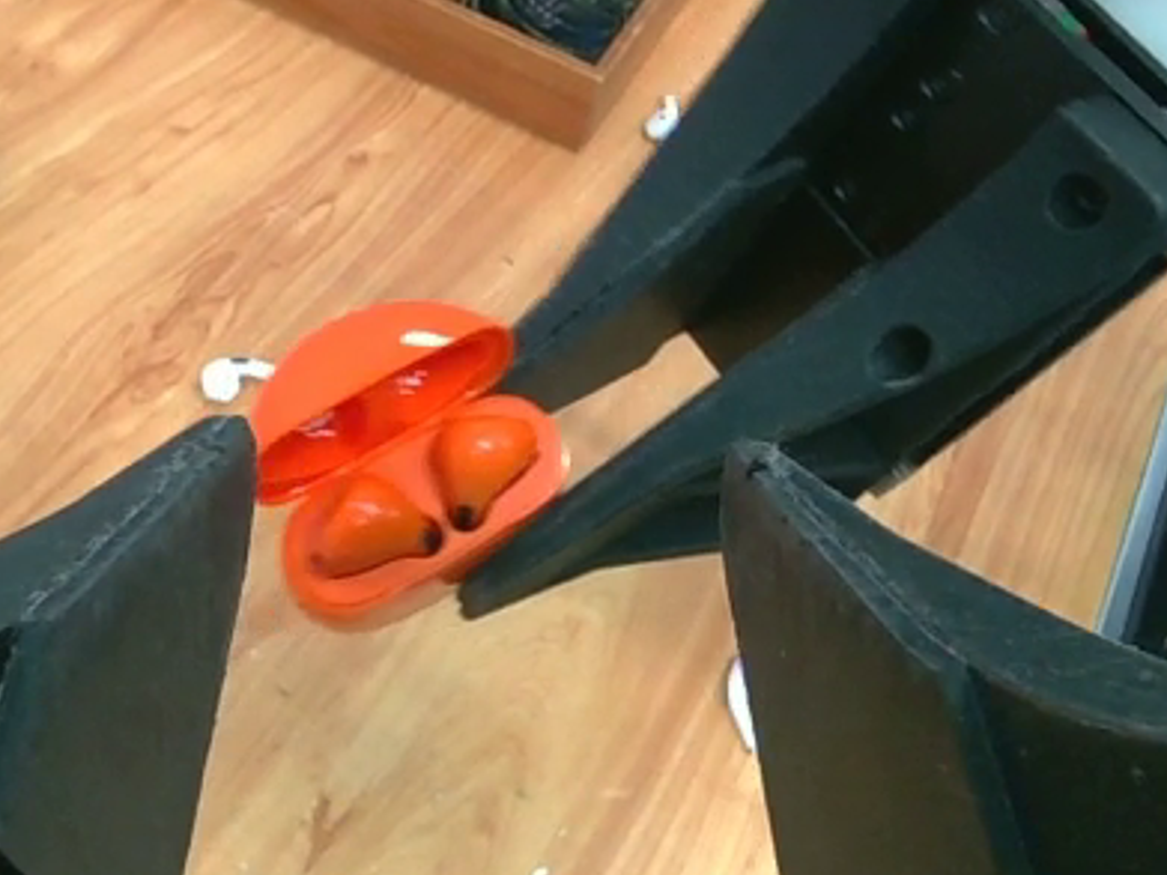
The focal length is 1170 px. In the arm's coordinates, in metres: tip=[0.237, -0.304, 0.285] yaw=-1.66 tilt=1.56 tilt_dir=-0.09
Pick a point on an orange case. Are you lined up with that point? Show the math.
Orange case: pixel (362, 395)
Going straight down, the gripper lands at: (451, 573)
Gap right in the picture ≈ -0.016 m
Gap up in the picture ≈ 0.022 m
Picture right, in the arm's axes = (cos(yaw), sin(yaw)) = (cos(-1.66), sin(-1.66)) = (-0.089, -0.996)
Picture up, in the arm's axes = (-sin(yaw), cos(yaw)) = (0.996, -0.089)
Move = gap right × picture right + gap up × picture up = -0.016 × (-0.089, -0.996) + 0.022 × (0.996, -0.089) = (0.023, 0.014) m
Goal = tip + move = (0.237, -0.304) + (0.023, 0.014) = (0.260, -0.290) m
Length of the move = √(0.023² + 0.014²) = 0.027 m
Lined up (within 0.02 m)? 0.027 ≥ 0.02, so no
